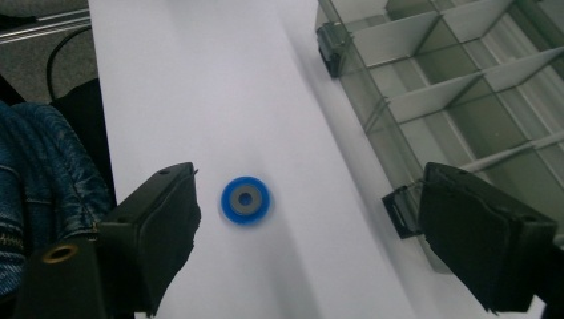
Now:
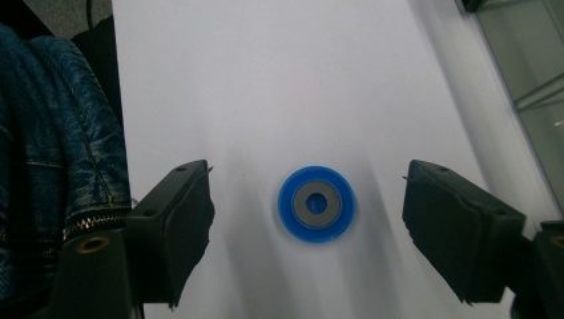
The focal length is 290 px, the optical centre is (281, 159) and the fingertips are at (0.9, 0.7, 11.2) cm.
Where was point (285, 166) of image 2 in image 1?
[225, 178]
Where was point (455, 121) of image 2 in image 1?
[332, 144]
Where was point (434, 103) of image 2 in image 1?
[318, 133]
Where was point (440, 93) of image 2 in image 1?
[322, 127]
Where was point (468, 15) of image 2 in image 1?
[335, 79]
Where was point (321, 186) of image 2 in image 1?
[248, 188]
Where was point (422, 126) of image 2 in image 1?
[311, 148]
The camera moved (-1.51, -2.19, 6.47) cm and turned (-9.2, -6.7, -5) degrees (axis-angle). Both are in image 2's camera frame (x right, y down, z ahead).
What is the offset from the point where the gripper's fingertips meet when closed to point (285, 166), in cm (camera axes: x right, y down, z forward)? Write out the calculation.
Same point in image 1: (225, 178)
Lens distortion: small
Without the rotation = (225, 178) rotated by (9.2, 6.7, 5) degrees = (260, 128)
Disparity in y = 128 - 166 = -38 px
Pixels from centre = 128 - 159 = -31 px
Depth = (focal length × move down - pixels from centre × move ahead) / disparity = (290 × (-2.19) - (-31) × 6.47) / (-38) = (-635.1 - (-200.57)) / (-38) = -434.53 / (-38) = 11.4 cm
Right of the camera = (x - centre x) × depth / focal length = (285 - 281) × 11.4 / 290 = 0.2 cm
Down from the camera = (y - centre y) × depth / focal length = (166 - 159) × 11.4 / 290 = 0.3 cm
From the fingertips = (right, down, depth) - fingertips = (0.2, 0.3, 11.4) - (0.9, 0.7, 11.2) = (-0.7, -0.4, 0.2) cm
Would the fingertips close on that exact spot? yes
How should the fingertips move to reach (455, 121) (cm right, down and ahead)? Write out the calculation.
Same point in image 1: (332, 144)
Lens distortion: small
Without the rotation = (332, 144) rotated by (9.2, 6.7, 5) degrees = (373, 102)
Disparity in x = 373 - 455 = -82 px
Pixels from centre = 373 - 281 = 92 px
Depth = (focal length × move right - pixels from centre × move ahead) / disparity = (290 × (-1.51) - 92 × 6.47) / (-82) = (-437.9 - 595.24) / (-82) = -1033.14 / (-82) = 12.6 cm
Right of the camera = (x - centre x) × depth / focal length = (455 - 281) × 12.6 / 290 = 7.6 cm
Down from the camera = (y - centre y) × depth / focal length = (121 - 159) × 12.6 / 290 = -1.7 cm
From the fingertips = (right, down, depth) - fingertips = (7.6, -1.7, 12.6) - (0.9, 0.7, 11.2) = (6.7, -2.4, 1.4) cm
Would the fingertips close on that exact spot? no
